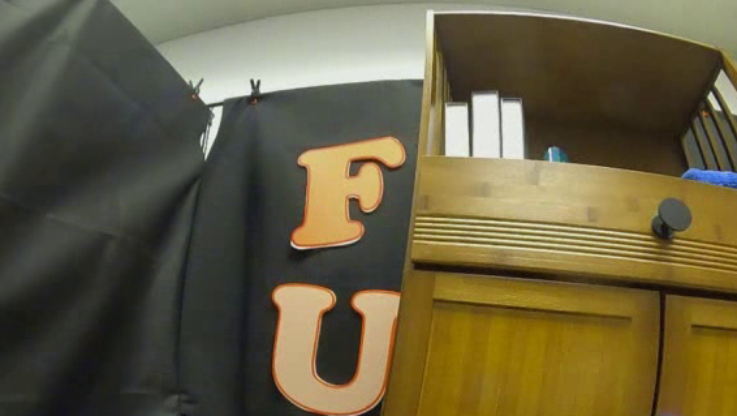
### The spot at pixel (607, 151) is how far from the camera?
84.5 cm

### From the camera, how far is the spot at pixel (193, 198)?
108.1 cm

### The spot at pixel (391, 334) is how far from the camera?
81.5 cm

### Range to the spot at pixel (238, 365)?
91.1 cm

### Next: depth of the spot at pixel (268, 204) minus depth of the spot at pixel (139, 355).
27.3 cm

